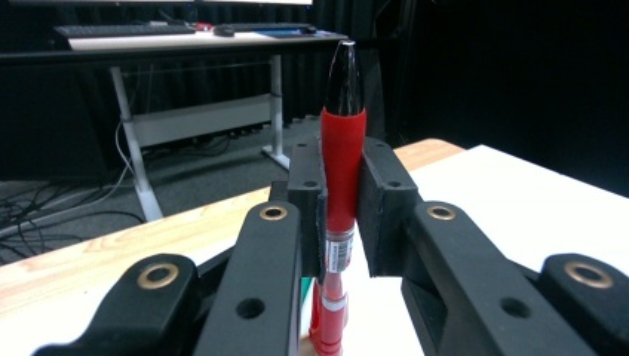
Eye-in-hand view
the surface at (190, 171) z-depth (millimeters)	1827
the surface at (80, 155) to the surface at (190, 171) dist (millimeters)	526
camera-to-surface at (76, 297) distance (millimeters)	261
